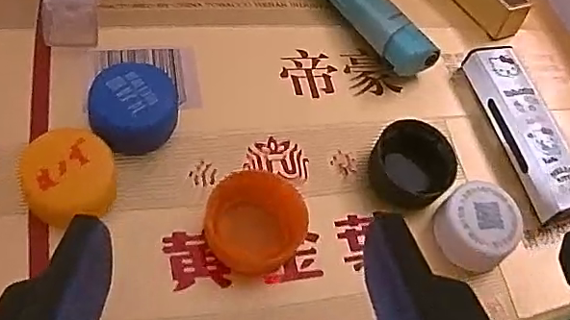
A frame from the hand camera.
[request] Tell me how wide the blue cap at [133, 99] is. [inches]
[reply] It's about 1.1 in across.
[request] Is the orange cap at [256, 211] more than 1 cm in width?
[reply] Yep.
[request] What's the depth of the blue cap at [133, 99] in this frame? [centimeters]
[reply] About 18.7 cm from the camera.
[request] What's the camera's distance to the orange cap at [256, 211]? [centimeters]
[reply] It's roughly 17.6 cm from the lens.
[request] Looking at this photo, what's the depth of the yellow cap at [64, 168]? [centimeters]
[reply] Its depth is about 16.9 cm.
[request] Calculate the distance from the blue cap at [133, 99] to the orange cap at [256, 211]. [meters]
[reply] My estimate is 0.053 m.
